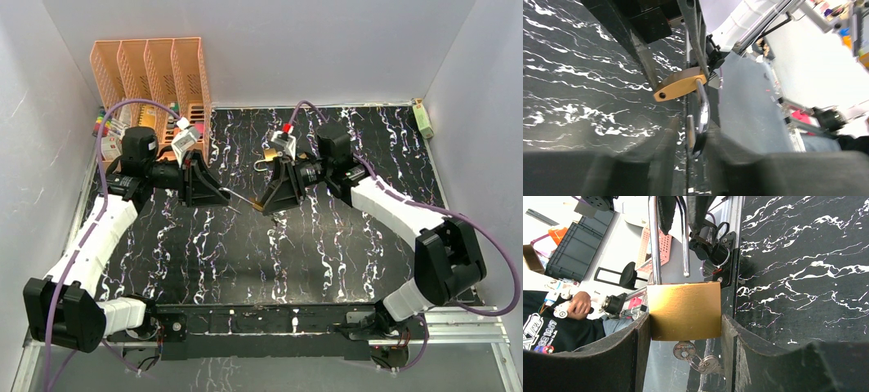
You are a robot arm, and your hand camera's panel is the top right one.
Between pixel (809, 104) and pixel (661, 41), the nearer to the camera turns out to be pixel (661, 41).
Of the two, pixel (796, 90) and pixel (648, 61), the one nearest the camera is pixel (648, 61).
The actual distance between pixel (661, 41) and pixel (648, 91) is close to 9.1 inches.
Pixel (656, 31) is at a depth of 8.8 inches.
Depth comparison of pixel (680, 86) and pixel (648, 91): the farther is pixel (648, 91).
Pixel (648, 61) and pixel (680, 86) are 2.1 inches apart.
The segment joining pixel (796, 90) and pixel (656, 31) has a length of 102.4 inches.
